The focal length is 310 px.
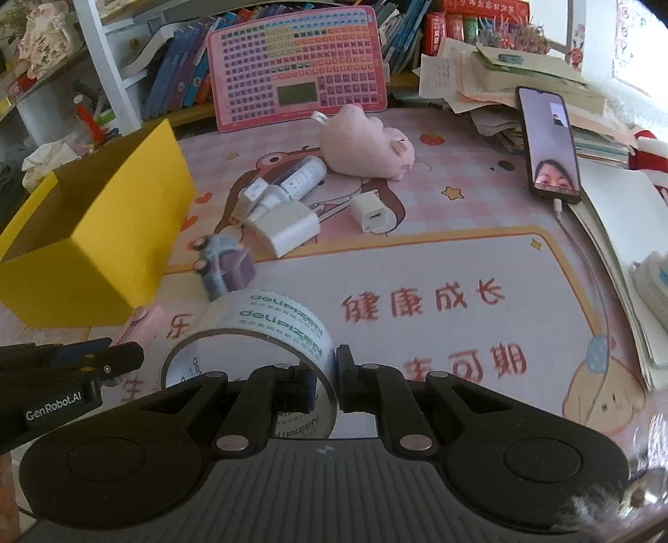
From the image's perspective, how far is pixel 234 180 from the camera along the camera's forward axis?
41.0 cm

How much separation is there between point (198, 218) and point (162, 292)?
113mm

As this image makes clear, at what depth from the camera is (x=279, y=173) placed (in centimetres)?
40.2

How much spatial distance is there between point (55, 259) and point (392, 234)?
0.32 metres

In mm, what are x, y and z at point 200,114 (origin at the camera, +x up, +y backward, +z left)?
(337, -546, 253)

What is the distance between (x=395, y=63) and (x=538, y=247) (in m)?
0.48

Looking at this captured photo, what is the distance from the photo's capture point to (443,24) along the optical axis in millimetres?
449

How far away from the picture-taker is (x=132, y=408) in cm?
6.1

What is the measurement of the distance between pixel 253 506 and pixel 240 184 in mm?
405

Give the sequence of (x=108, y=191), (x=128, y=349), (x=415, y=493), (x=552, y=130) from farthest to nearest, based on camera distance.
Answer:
(x=552, y=130) > (x=108, y=191) > (x=128, y=349) > (x=415, y=493)

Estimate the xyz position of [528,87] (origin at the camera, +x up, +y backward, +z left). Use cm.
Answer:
(26.1, -29.6, -28.1)

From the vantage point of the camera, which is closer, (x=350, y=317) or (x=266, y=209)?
(x=350, y=317)

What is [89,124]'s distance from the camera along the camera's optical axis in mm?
520

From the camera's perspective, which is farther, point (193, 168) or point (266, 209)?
point (193, 168)

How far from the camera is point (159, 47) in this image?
43.8 centimetres

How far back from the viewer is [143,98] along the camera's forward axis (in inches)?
22.20

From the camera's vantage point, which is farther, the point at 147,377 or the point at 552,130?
the point at 552,130

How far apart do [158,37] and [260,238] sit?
20.71 inches

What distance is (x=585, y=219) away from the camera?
0.859 feet

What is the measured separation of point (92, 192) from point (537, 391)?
595mm

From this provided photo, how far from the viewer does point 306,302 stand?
263 millimetres

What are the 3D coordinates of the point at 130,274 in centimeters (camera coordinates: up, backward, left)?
(0.3, -24.8, 17.7)

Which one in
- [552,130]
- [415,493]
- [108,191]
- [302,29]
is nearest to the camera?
[415,493]
